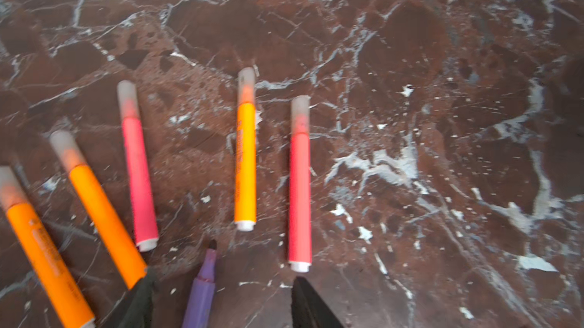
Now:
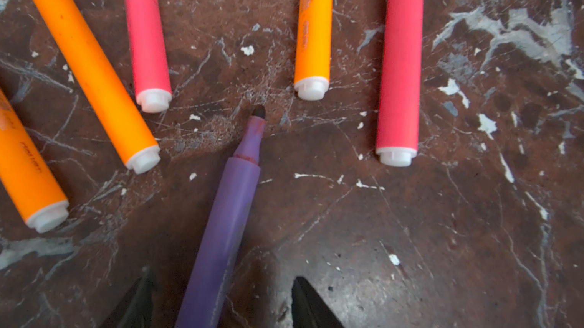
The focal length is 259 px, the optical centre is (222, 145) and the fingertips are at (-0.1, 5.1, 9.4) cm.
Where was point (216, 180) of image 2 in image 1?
[187, 294]
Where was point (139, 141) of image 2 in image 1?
[138, 273]
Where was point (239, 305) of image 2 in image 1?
out of view
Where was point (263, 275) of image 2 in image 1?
out of view
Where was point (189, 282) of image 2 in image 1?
out of view
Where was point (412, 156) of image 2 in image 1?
[309, 266]
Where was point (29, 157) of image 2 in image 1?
[71, 292]
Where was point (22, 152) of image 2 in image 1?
[67, 289]
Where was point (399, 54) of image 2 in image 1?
[296, 198]
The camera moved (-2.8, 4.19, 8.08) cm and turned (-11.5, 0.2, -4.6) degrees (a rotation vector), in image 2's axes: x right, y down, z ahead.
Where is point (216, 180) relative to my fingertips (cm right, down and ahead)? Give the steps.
In image 1: (187, 294)
Lens distortion: small, but non-square pixels can throw off triangulation
Estimated depth ≈ 11.8 cm
Right of the camera = (x - centre x) * depth / focal length = (216 - 222) * 11.8 / 259 = -0.3 cm
Down from the camera = (y - centre y) * depth / focal length = (180 - 145) * 11.8 / 259 = 1.6 cm
Offset = (right, down, depth) - fingertips = (-0.3, 1.6, 11.8) - (-0.1, 5.1, 9.4) = (-0.2, -3.5, 2.4) cm
Is that point where the fingertips would close? no
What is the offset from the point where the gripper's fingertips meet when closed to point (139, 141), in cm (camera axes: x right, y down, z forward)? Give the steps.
In image 1: (138, 273)
Lens distortion: small, but non-square pixels can throw off triangulation
Estimated depth ≈ 10.5 cm
Right of the camera = (x - centre x) * depth / focal length = (139 - 222) * 10.5 / 259 = -3.4 cm
Down from the camera = (y - centre y) * depth / focal length = (141 - 145) * 10.5 / 259 = -0.2 cm
Offset = (right, down, depth) - fingertips = (-3.4, -0.2, 10.5) - (-0.1, 5.1, 9.4) = (-3.3, -5.3, 1.1) cm
Is that point where the fingertips would close? no
